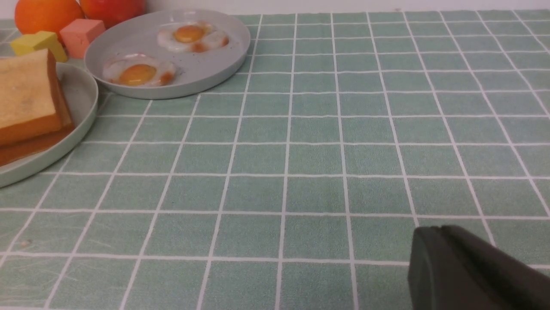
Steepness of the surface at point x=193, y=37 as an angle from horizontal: 8°
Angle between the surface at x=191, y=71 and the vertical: 89°
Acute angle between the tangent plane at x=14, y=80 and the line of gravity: 84°
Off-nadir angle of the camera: 48°
